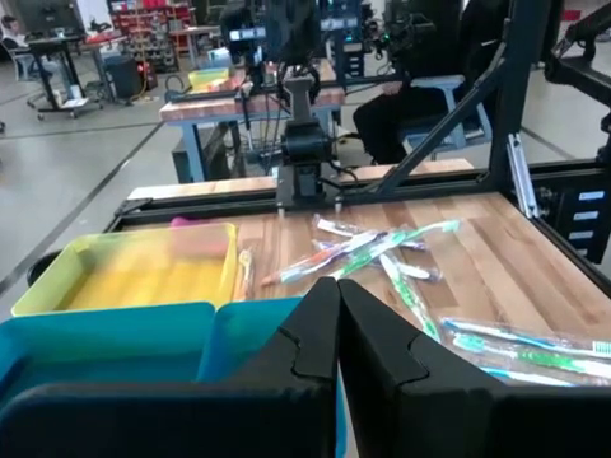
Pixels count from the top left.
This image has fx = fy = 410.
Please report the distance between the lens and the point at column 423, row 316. 51.3 cm
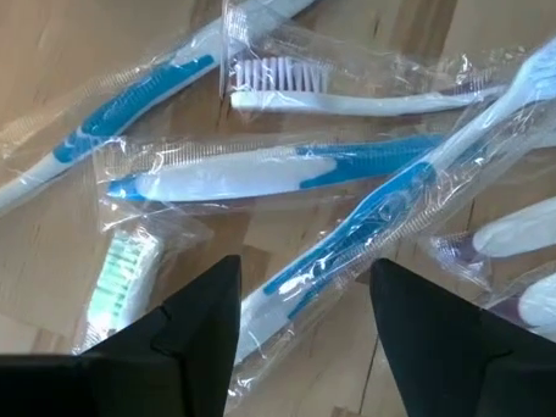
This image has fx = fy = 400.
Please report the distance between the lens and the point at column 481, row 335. 6.4 cm
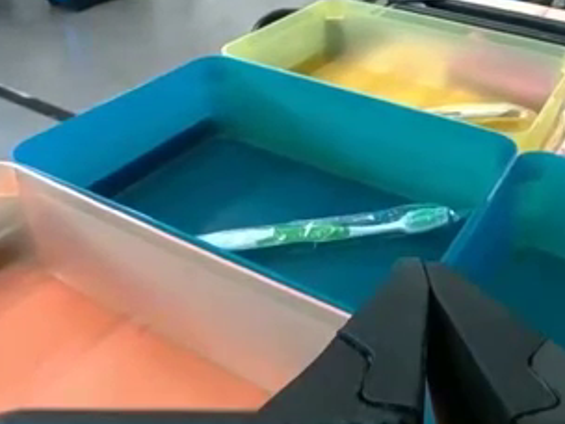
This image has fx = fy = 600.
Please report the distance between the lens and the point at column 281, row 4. 339.4 cm
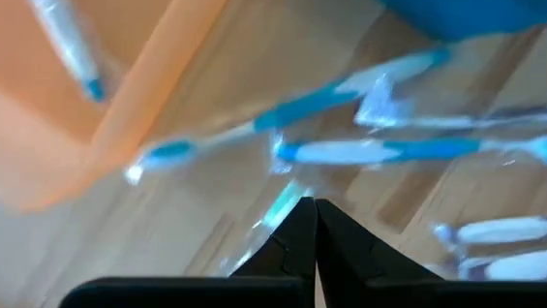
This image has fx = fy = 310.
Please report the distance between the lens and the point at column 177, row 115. 18.5 cm
